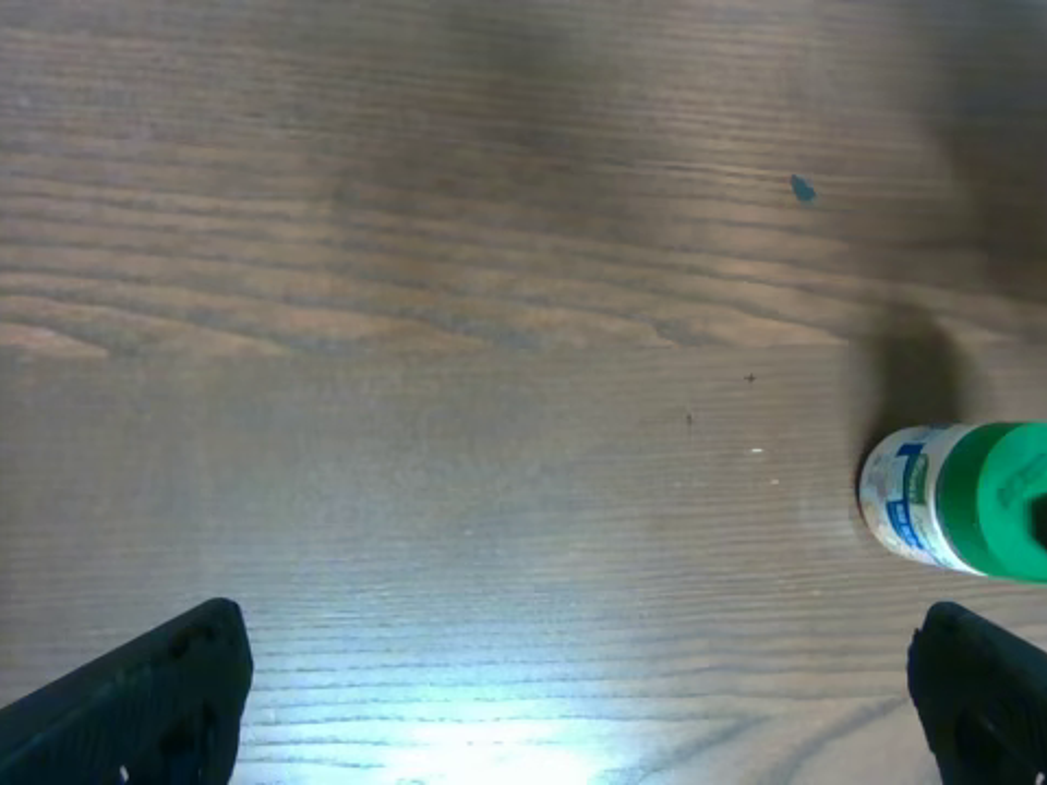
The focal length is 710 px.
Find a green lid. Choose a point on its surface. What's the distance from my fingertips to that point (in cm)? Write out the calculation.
Where the fingertips would meet: pixel (568, 644), depth: about 9.5 cm
Green lid: pixel (1017, 461), depth: about 28.1 cm
Ahead = object depth - fingertip depth = 28.1 - 9.5 = 18.6 cm
Right of the fingertips: about 17.8 cm
Down from the fingertips: about -0.7 cm
Total distance = sqrt(ahead^2 + right^2 + down^2) = sqrt(18.6^2 + 17.8^2 + (-0.7)^2) = 25.8 cm
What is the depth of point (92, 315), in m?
0.296
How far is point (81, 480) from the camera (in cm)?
28.9
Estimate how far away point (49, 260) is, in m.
0.294
